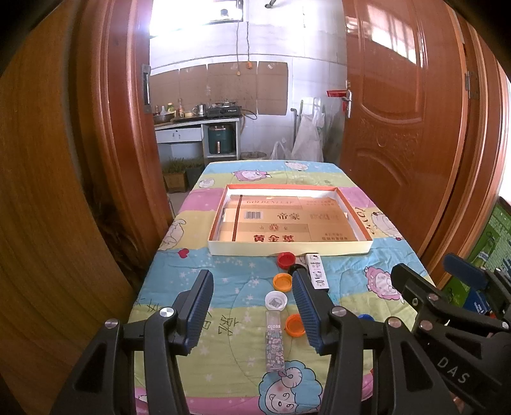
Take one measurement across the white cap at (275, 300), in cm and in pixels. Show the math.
Physical size ≈ 3.2 cm
Endpoints: (264, 299), (287, 302)
Apparent size = √((287 - 264)² + (302 - 299)²) = 23 px
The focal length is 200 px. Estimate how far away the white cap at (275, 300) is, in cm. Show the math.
Depth = focal length · physical size / apparent size = 200 · 3.2 / 23 = 27.8 cm
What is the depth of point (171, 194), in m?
1.952
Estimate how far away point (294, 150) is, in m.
1.676
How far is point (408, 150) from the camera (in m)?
0.545
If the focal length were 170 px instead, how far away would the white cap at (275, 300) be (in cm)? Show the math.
Depth = focal length · physical size / apparent size = 170 · 3.2 / 23 = 23.7 cm
